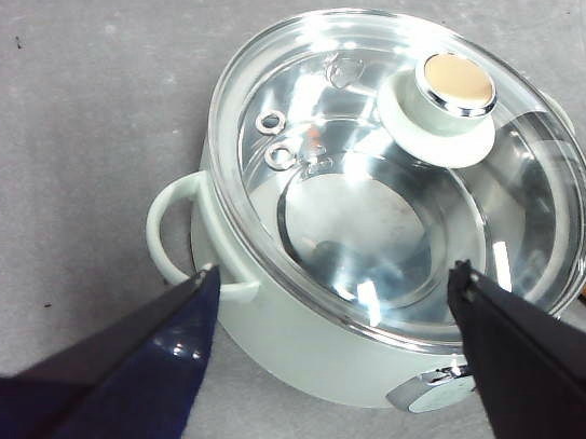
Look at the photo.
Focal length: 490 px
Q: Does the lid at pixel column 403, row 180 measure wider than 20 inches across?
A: No
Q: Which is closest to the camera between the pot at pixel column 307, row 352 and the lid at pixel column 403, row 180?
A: The pot
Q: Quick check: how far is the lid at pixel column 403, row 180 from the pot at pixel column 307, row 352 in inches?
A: Around 7.7 inches
